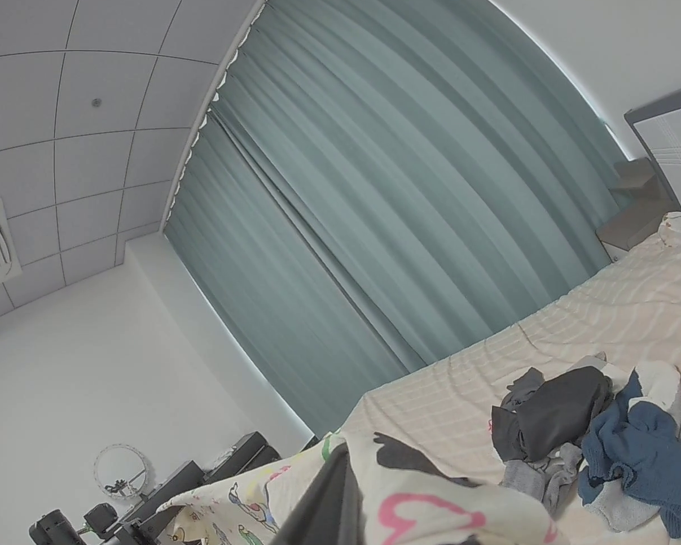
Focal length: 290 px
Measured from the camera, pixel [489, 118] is 4.0 feet away.
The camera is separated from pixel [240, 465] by 7.5 feet.
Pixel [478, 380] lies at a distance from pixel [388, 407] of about 1.8 feet.
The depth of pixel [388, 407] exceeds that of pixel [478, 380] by 1.3 feet.
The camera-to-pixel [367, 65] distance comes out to 4.7 feet.
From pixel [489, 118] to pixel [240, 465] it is 10.4 feet.
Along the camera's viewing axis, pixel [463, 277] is 5.0 feet out.
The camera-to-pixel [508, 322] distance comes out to 4.8 feet.
